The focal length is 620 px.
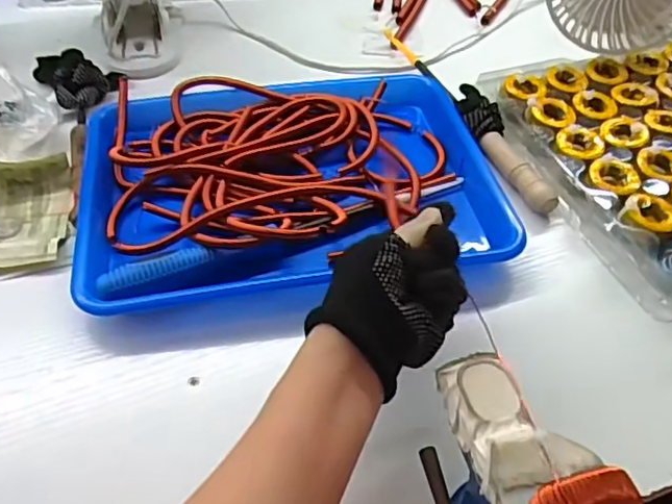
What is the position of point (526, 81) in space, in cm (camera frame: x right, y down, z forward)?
(18.0, -16.1, 59.6)

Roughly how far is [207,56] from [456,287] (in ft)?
1.481

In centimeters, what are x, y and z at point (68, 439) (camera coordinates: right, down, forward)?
(-17.0, 11.9, 39.0)

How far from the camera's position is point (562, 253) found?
0.499 m

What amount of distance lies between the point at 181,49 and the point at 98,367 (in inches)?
16.31

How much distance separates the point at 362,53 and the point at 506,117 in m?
0.211

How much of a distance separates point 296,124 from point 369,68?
165 mm

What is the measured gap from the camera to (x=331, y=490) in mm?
305

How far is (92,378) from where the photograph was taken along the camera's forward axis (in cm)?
40.9

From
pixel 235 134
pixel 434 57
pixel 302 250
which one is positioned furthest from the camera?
pixel 434 57

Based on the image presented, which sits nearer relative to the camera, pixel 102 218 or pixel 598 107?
pixel 102 218

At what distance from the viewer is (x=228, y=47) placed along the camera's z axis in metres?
0.708

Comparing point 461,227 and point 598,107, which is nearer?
point 461,227

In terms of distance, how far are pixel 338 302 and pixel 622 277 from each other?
248mm

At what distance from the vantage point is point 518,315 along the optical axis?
49.2 cm

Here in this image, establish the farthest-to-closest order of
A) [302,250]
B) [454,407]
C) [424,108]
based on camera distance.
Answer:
[424,108] → [302,250] → [454,407]

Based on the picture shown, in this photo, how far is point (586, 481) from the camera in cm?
24.5

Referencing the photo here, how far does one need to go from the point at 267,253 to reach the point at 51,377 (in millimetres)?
172

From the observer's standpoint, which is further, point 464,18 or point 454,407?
point 464,18

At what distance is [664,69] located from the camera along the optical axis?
24.21 inches

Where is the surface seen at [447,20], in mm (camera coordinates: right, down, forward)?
(132, -276, 746)

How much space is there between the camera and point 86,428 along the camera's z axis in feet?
1.287

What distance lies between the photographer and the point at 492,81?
1.988 ft
